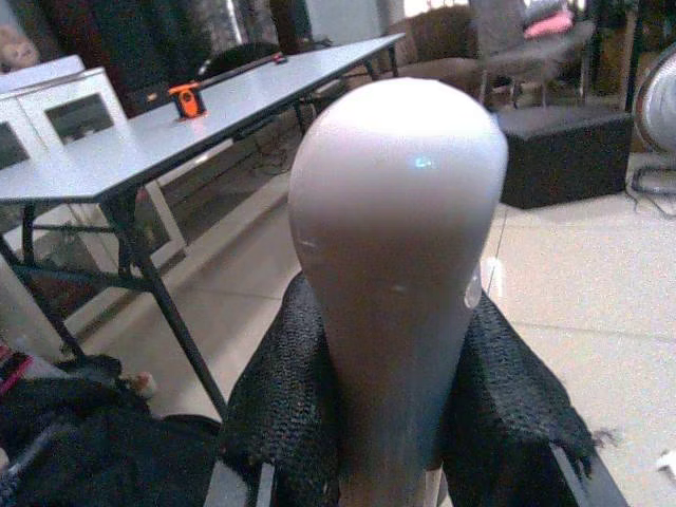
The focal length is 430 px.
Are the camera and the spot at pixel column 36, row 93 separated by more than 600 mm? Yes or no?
yes
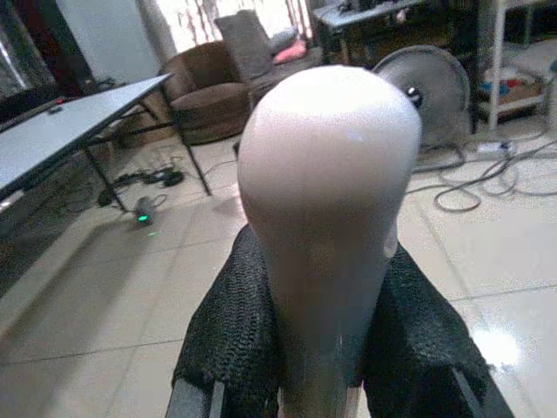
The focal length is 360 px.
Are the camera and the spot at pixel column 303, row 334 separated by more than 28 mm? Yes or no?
yes
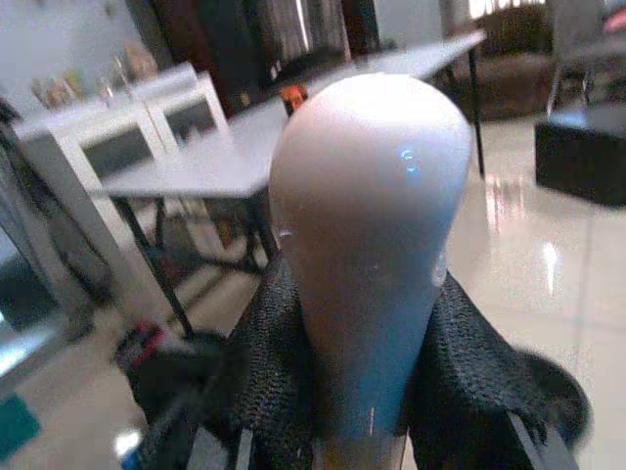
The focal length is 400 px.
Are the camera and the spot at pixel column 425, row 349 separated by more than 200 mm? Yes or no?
no
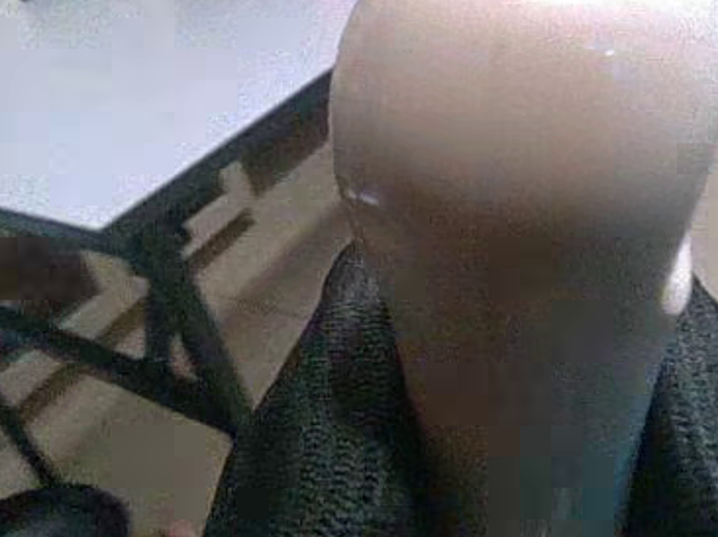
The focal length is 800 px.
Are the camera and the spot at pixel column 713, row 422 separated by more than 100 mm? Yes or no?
no
